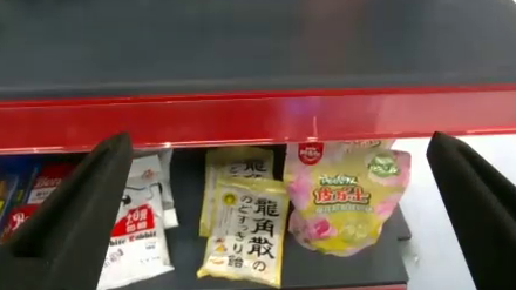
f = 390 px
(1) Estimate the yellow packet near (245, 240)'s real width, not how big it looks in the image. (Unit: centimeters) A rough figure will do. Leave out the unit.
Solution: 12
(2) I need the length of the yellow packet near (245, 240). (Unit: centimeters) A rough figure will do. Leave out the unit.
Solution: 18
